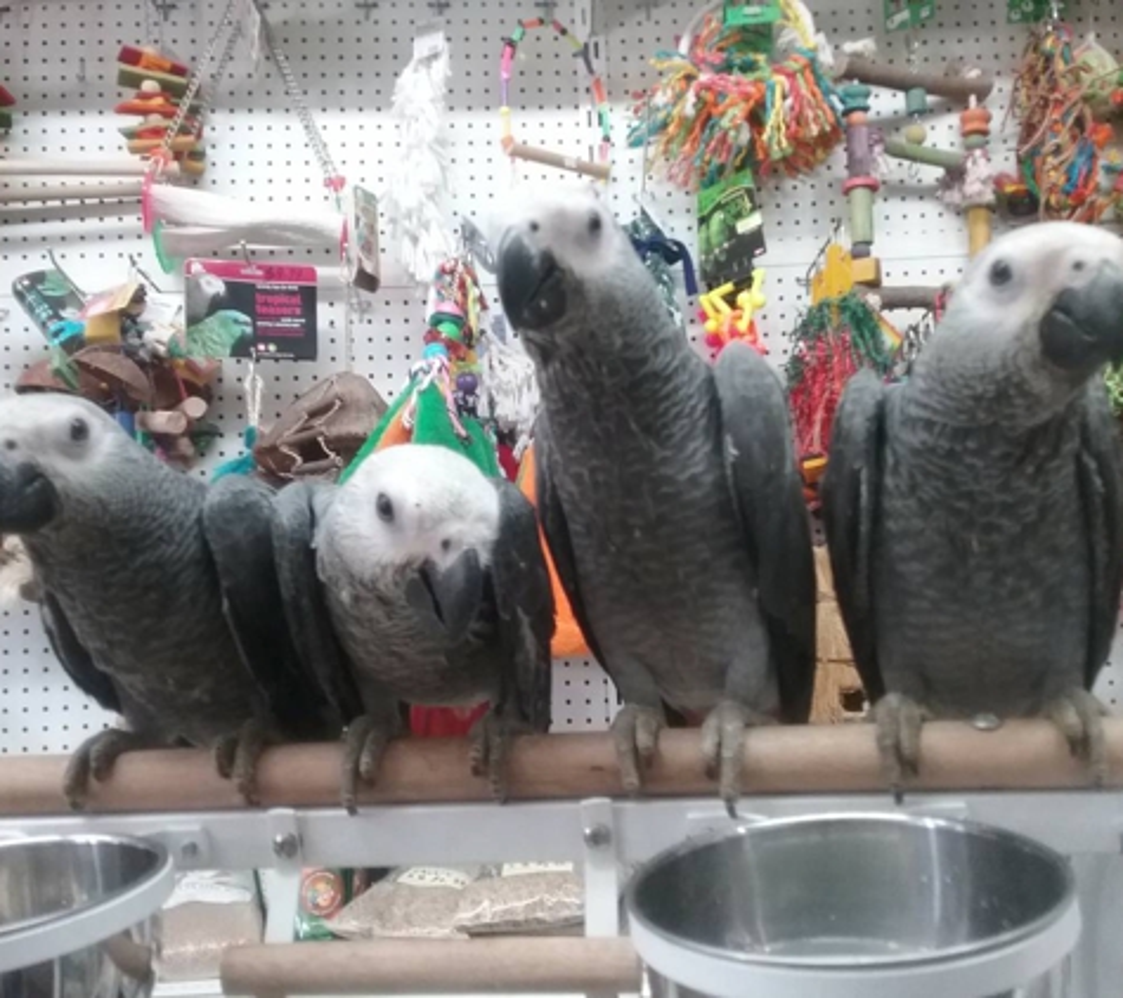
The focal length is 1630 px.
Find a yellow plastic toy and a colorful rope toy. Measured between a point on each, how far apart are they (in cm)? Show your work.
Yellow plastic toy: pixel (734, 315), depth ≈ 149.8 cm
Colorful rope toy: pixel (736, 109), depth ≈ 149.4 cm
Offset across the image ≈ 18.8 cm
Depth offset = 149.8 − 149.4 = 0.4 cm
Total distance = √(offset across the image² + depth offset²) = √(18.8² + 0.4²) = 18.8 cm
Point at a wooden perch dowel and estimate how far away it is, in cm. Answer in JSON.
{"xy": [913, 79], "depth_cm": 159.0}
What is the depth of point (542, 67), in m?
1.666
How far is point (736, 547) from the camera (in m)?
1.090
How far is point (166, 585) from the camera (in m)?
1.104
